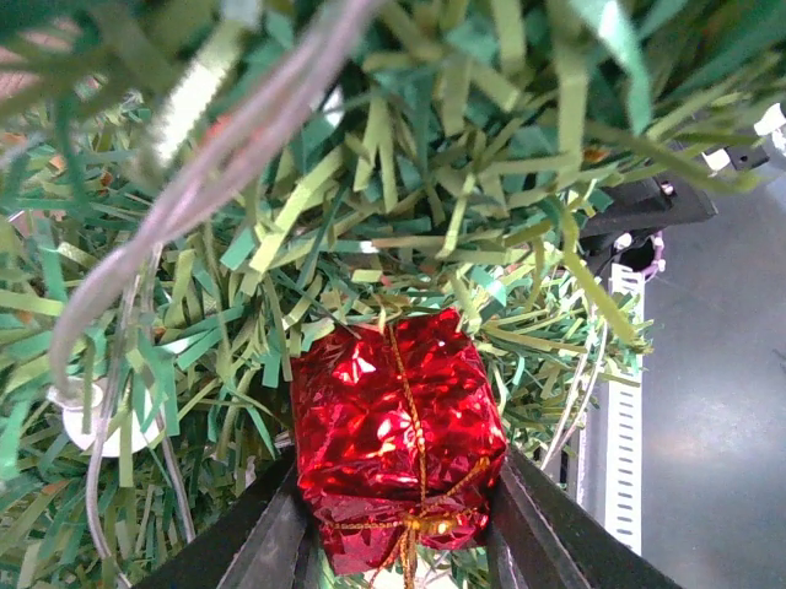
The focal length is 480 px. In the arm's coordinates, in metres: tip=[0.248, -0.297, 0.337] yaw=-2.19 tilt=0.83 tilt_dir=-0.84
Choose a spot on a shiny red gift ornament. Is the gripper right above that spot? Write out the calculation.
Shiny red gift ornament: pixel (399, 436)
Going straight down, the gripper lands at: (401, 473)
Offset right in the image ≈ -0.004 m
Offset up in the image ≈ 0.006 m
Image right, in the arm's axes = (cos(yaw), sin(yaw)) = (cos(-2.19), sin(-2.19)) = (-0.580, -0.814)
Image up, in the arm's axes = (-sin(yaw), cos(yaw)) = (0.814, -0.580)
Move = offset right * image right + offset up * image up = -0.004 * (-0.580, -0.814) + 0.006 * (0.814, -0.580) = (0.007, 0.000) m
Target = tip + move = (0.248, -0.297) + (0.007, 0.000) = (0.255, -0.297) m
Distance to move = sqrt(0.007^2 + 0.000^2) = 0.007 m
Lined up (within 0.02 m)? 0.007 < 0.02, so yes
